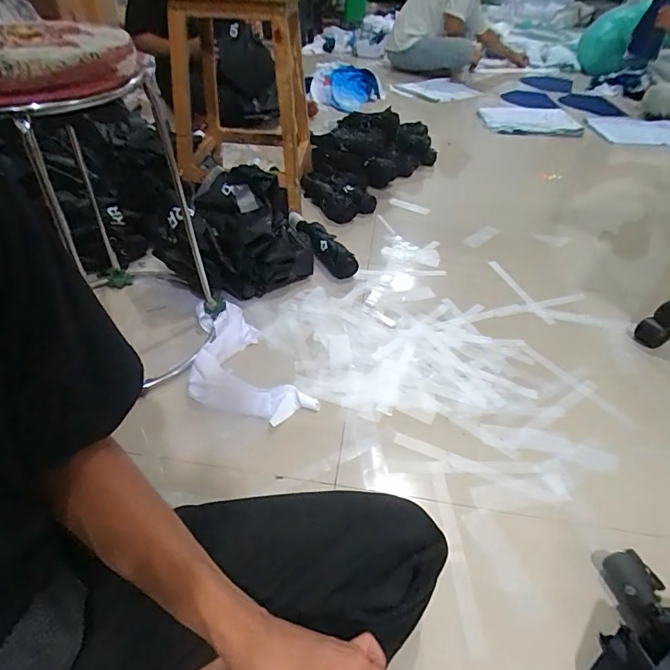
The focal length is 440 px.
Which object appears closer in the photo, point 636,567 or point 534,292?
point 636,567

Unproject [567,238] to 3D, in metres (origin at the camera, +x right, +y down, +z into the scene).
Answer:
(0.603, -0.249, 1.147)

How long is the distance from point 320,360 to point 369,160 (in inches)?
27.15

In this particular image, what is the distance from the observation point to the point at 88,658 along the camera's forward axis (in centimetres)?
38.1

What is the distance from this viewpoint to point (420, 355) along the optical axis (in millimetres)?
838

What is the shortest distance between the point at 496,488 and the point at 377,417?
206mm

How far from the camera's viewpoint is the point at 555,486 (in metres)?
0.648

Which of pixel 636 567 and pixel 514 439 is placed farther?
pixel 514 439

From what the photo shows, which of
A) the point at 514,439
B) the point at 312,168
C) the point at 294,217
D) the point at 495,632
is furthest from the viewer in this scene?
the point at 312,168

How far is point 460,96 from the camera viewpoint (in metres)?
1.989

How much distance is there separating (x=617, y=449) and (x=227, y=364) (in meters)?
0.655

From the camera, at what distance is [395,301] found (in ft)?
3.202

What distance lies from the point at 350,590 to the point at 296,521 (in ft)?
0.302

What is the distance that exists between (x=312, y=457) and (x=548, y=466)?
14.08 inches

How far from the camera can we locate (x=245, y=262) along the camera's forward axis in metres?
0.924

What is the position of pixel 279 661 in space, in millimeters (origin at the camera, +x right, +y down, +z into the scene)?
(-38, 225, 305)

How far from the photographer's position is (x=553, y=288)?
119.6cm

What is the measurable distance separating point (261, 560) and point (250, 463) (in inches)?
8.48

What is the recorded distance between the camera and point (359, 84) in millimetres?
2169

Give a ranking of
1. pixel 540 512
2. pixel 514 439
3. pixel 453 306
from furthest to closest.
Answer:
1. pixel 453 306
2. pixel 514 439
3. pixel 540 512

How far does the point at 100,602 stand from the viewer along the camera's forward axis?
407 millimetres

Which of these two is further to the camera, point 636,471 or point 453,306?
point 453,306

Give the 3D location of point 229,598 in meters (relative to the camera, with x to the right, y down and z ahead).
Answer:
(-0.081, 0.202, 0.340)
